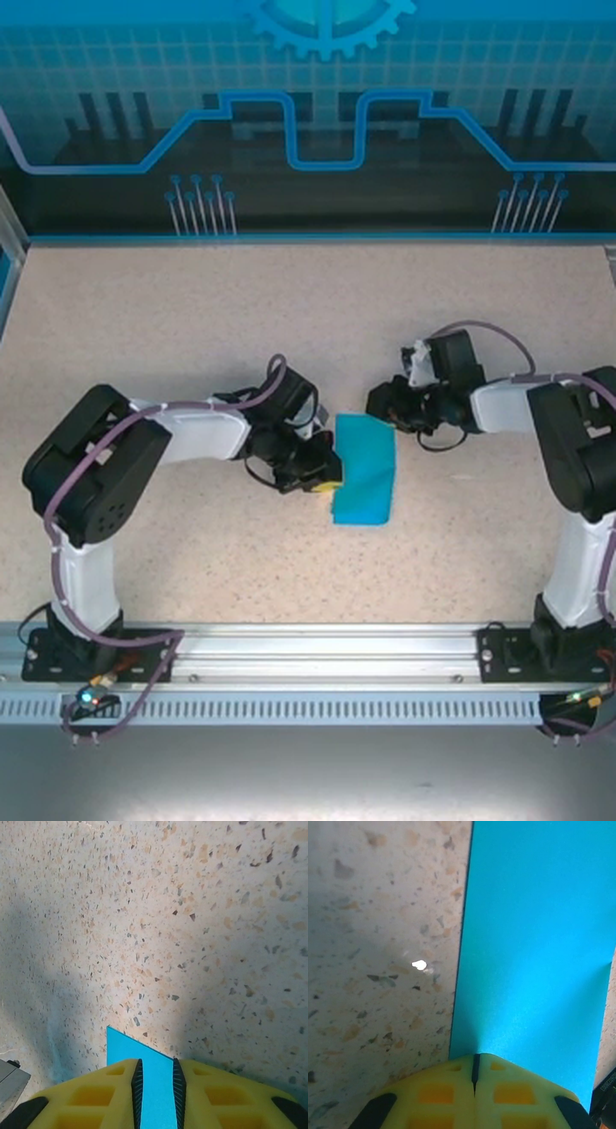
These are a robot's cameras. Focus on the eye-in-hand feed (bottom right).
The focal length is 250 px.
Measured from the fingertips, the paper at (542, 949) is 4.9cm away.
